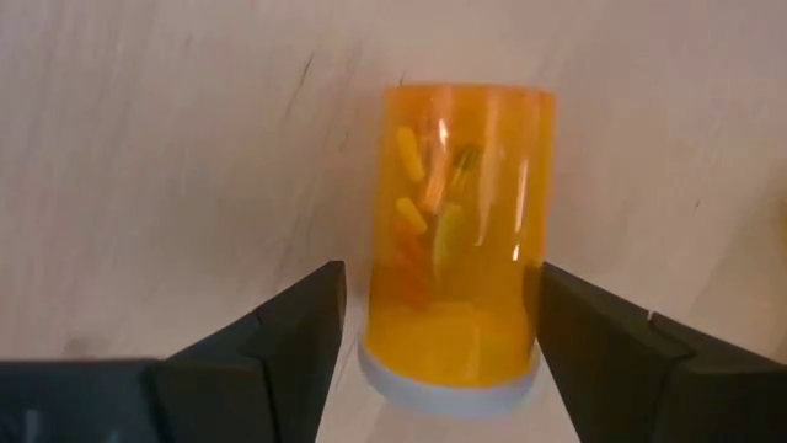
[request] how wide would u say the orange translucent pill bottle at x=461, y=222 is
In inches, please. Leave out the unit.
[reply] 1.8
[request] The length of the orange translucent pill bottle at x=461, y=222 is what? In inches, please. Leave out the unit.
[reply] 3.1
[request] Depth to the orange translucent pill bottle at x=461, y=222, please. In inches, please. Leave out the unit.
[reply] 3.6
